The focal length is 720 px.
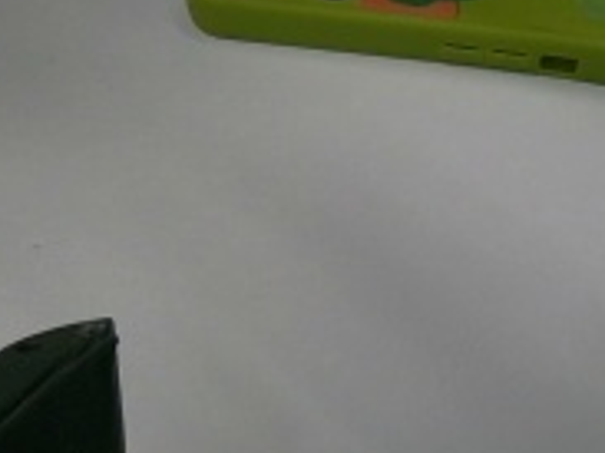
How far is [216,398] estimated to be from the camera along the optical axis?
154 mm

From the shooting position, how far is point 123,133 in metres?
0.212

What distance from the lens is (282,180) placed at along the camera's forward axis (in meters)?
0.193

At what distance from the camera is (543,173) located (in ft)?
0.606

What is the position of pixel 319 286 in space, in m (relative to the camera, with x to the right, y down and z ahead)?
(0.004, 0.014, 0.170)

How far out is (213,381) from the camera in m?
0.157

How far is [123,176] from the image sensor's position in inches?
7.91

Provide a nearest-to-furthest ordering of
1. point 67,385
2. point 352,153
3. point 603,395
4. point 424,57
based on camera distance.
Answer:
point 67,385 → point 603,395 → point 352,153 → point 424,57

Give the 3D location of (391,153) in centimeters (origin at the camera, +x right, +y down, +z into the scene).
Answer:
(2.5, -1.9, 19.5)

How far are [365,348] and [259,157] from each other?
0.067 m

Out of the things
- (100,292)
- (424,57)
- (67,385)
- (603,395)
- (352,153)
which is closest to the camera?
(67,385)

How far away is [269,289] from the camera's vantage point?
0.562 ft

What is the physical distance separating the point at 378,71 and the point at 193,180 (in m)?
0.065

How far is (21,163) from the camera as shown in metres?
0.209

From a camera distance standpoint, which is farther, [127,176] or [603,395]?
[127,176]

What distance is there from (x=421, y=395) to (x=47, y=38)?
17.2 cm

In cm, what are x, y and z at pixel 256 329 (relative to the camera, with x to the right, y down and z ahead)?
(-1.0, 2.3, 16.4)

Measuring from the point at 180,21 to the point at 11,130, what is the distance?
6.4cm

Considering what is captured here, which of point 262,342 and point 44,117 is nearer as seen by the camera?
point 262,342

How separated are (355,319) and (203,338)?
3.5 cm

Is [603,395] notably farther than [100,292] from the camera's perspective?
No

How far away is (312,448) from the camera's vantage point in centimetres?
14.4

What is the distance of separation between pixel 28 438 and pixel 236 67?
0.169 m
